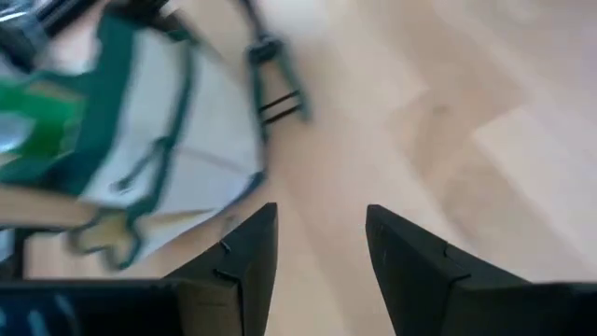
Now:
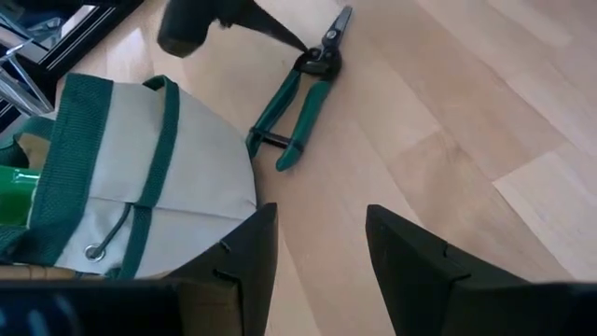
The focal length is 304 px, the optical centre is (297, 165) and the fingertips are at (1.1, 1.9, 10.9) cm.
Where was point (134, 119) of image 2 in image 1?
[161, 64]
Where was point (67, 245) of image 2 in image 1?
[95, 177]
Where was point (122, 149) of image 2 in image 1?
[149, 90]
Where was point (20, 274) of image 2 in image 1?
[49, 200]
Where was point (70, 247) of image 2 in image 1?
[98, 179]
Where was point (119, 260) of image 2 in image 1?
[142, 195]
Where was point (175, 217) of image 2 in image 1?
[194, 160]
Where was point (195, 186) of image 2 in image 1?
[210, 133]
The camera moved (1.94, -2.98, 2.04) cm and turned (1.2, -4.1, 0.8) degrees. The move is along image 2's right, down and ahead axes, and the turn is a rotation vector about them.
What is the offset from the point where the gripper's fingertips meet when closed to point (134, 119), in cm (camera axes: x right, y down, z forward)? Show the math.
In image 1: (161, 64)
Lens distortion: small
Corrected for the turn = (161, 64) rotated by (-1.2, 4.1, -0.8) degrees = (186, 75)
Shift in x = 186 - 134 = 52 px
Pixels from centre = 186 - 297 = -111 px
Depth = (focal length × move right - pixels from centre × move ahead) / shift = (304 × 1.94 - (-111) × 2.04) / 52 = (589.76 - (-226.44)) / 52 = 816.2 / 52 = 15.7 cm
Right of the camera = (x - centre x) × depth / focal length = (134 - 297) × 15.7 / 304 = -8.4 cm
Down from the camera = (y - centre y) × depth / focal length = (119 - 165) × 15.7 / 304 = -2.4 cm
Offset = (right, down, depth) - fingertips = (-8.4, -2.4, 15.7) - (1.1, 1.9, 10.9) = (-9.5, -4.3, 4.8) cm
Between the fingers? no
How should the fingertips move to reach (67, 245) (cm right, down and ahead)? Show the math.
In image 1: (95, 177)
Lens distortion: small
Corrected for the turn = (95, 177) rotated by (-1.2, 4.1, -0.8) degrees = (125, 185)
Shift in y = 185 - 245 = -60 px
Pixels from centre = 185 - 165 = 20 px
Depth = (focal length × move down - pixels from centre × move ahead) / shift = (304 × (-2.98) - 20 × 2.04) / (-60) = (-905.92 - 40.8) / (-60) = -946.72 / (-60) = 15.8 cm
Right of the camera ≈ -12.1 cm
Down from the camera ≈ 4.2 cm
Offset = (right, down, depth) - fingertips = (-12.1, 4.2, 15.8) - (1.1, 1.9, 10.9) = (-13.2, 2.3, 4.9) cm
Between the fingers? no
